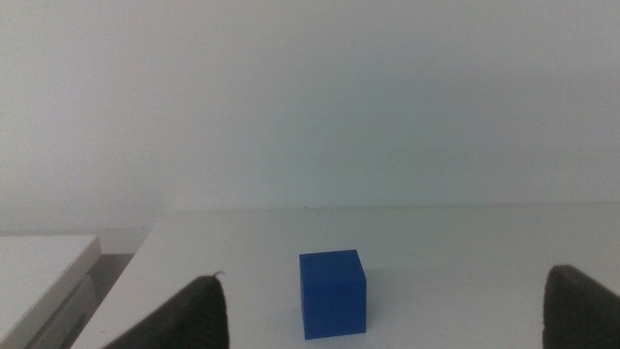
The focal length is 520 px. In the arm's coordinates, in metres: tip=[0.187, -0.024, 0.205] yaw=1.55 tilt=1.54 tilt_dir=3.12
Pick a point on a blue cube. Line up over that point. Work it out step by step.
Blue cube: pixel (330, 271)
Where the gripper would land: below the image
Error right in the image ≈ -0.026 m
Error up in the image ≈ 0.260 m
Image right, in the arm's axes = (cos(yaw), sin(yaw)) = (cos(1.55), sin(1.55)) = (0.021, 1.000)
Image up, in the arm's axes = (-sin(yaw), cos(yaw)) = (-1.000, 0.021)
Move = error right × image right + error up × image up = -0.026 × (0.021, 1.000) + 0.260 × (-1.000, 0.021) = (-0.261, -0.021) m
Target = tip + move = (0.187, -0.024) + (-0.261, -0.021) = (-0.074, -0.045) m
Distance to move = √((-0.261)² + (-0.021)²) = 0.262 m
Lined up to begin with (within 0.02 m)? 0.262 ≥ 0.02, so no
